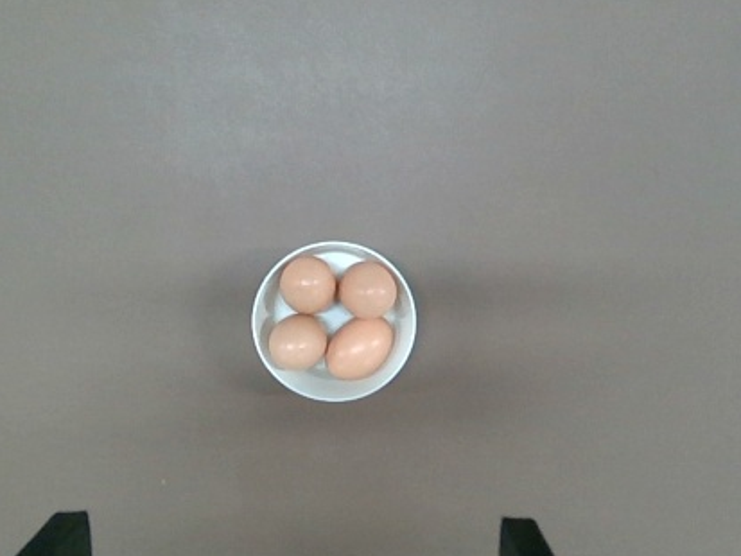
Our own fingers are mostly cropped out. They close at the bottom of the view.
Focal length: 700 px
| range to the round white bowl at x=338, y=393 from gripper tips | 35.8 centimetres |
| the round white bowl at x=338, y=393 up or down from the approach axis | down |
